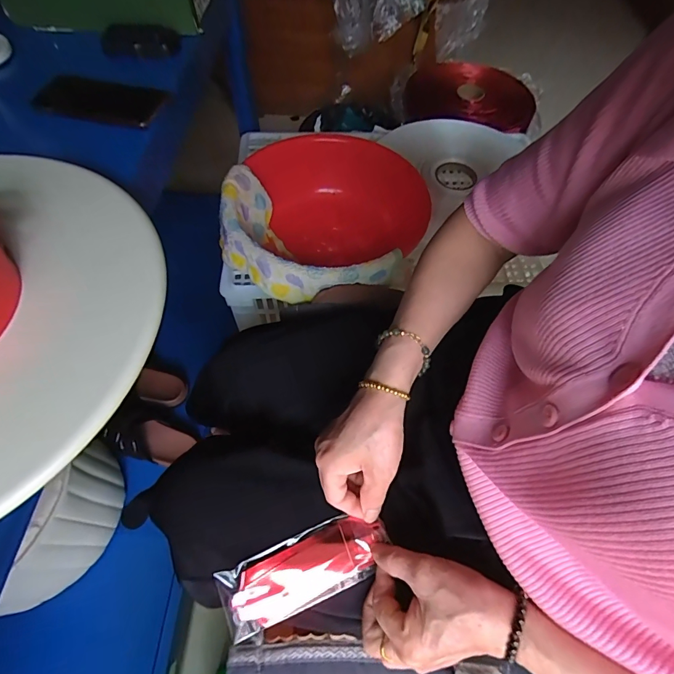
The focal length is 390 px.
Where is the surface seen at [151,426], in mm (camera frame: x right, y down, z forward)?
(-373, 179, 787)

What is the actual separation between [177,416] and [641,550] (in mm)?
828

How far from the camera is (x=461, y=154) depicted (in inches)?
33.06

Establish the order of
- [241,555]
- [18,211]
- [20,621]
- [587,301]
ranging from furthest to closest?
[20,621], [18,211], [241,555], [587,301]

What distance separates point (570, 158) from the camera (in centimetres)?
26.5

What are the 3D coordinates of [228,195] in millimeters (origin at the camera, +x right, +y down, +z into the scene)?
(-175, -227, 631)

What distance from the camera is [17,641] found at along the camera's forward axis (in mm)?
628

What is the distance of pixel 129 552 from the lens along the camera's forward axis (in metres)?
0.744

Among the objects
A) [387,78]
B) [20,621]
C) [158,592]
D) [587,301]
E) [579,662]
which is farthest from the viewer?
[387,78]

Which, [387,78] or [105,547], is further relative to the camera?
[387,78]

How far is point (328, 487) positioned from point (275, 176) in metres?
0.562

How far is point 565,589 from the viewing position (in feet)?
0.856

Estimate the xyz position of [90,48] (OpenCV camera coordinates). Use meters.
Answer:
(-0.388, -0.454, 0.617)

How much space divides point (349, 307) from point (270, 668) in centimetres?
39.8

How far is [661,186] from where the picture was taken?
200mm

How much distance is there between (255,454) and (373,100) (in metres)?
1.206

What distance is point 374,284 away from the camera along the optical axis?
579 millimetres

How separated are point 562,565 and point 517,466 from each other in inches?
3.24

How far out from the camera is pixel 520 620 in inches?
10.06

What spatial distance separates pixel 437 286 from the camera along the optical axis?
0.348 meters

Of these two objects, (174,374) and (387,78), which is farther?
(387,78)

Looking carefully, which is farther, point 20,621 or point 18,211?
point 20,621

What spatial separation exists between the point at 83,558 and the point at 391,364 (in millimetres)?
686
